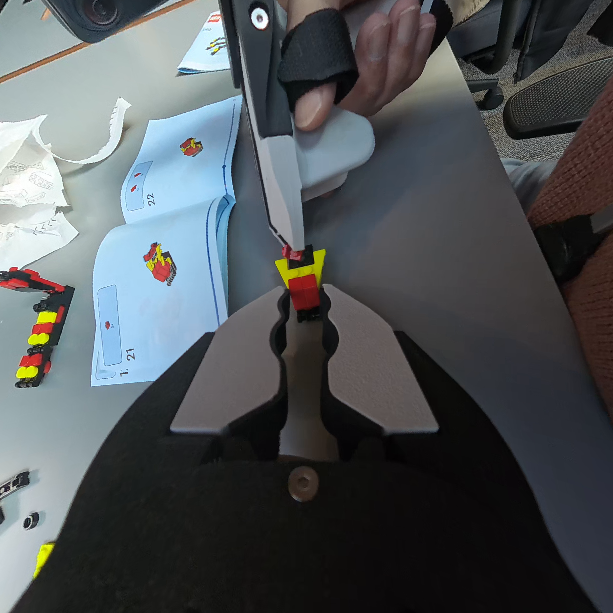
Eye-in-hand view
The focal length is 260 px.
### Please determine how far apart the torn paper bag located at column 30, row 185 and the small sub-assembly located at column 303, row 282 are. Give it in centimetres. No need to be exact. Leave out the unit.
30

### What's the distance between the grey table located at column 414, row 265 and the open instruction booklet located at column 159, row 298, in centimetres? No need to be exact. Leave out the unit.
16

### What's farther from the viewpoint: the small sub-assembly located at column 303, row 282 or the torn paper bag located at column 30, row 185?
torn paper bag

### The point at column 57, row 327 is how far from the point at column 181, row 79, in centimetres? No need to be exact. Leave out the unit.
29

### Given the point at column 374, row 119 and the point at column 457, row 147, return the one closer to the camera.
point at column 457, row 147

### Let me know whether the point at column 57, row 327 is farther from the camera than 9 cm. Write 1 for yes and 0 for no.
1

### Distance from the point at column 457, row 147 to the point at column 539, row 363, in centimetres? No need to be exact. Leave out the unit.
14

